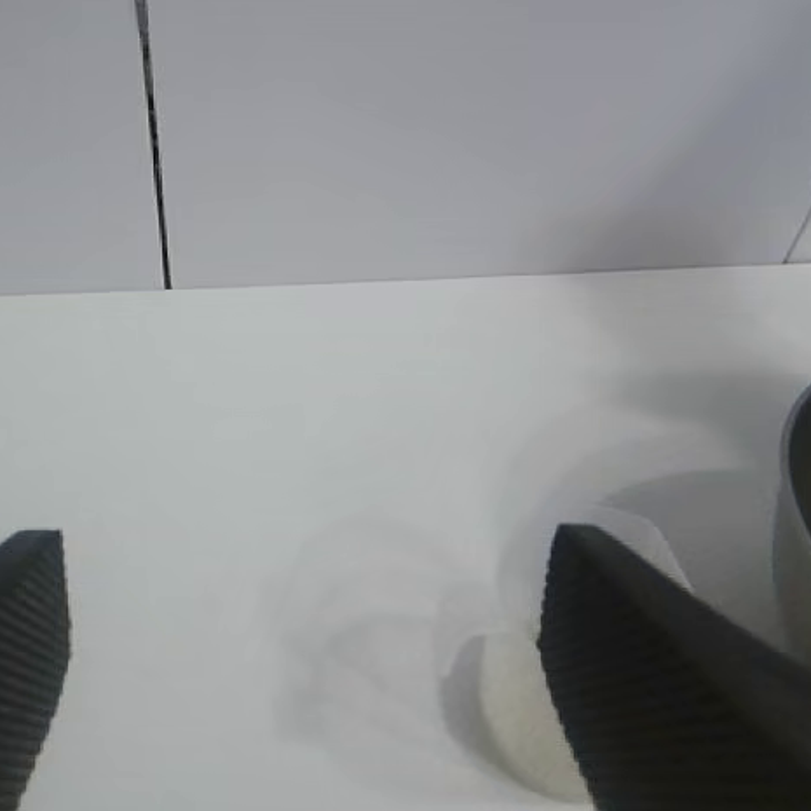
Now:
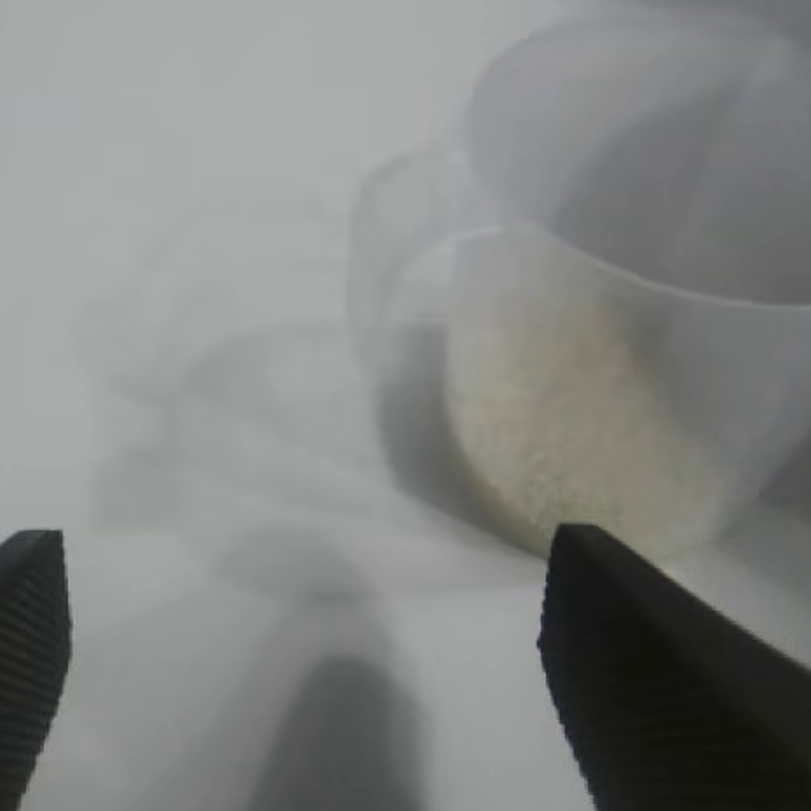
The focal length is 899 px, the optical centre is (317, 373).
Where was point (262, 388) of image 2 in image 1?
[370, 655]
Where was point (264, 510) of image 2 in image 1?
[367, 738]
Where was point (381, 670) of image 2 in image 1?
out of view
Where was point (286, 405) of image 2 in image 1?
[384, 669]
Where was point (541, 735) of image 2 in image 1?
out of view
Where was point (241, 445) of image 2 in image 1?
[355, 693]
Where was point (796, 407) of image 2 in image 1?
hidden
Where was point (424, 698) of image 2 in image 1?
out of view
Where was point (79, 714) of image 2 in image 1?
out of view
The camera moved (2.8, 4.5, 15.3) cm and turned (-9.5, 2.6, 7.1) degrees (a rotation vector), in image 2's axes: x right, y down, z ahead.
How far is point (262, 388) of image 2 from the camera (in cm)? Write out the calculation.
Same point in image 1: (370, 655)
Lens distortion: small
Without the rotation = (370, 655) rotated by (9.5, -2.6, -7.1) degrees = (352, 492)
Shift in y = 492 - 388 = 104 px
Pixels from centre = 492 - 373 = 119 px
Depth = (focal length · move down - pixels from centre · move ahead) / shift = (899 · 4.5 - 119 · 15.3) / 104 = (4045.5 - 1820.7) / 104 = 2224.8 / 104 = 21.4 cm
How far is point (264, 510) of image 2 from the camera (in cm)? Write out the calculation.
Same point in image 1: (367, 738)
Lens distortion: small
Without the rotation = (367, 738) rotated by (9.5, -2.6, -7.1) degrees = (358, 568)
Shift in x = 358 - 264 = 94 px
Pixels from centre = 358 - 317 = 41 px
Depth = (focal length · move right - pixels from centre · move ahead) / shift = (899 · 2.8 - 41 · 15.3) / 94 = (2517.2 - 627.3) / 94 = 1889.9 / 94 = 20.1 cm
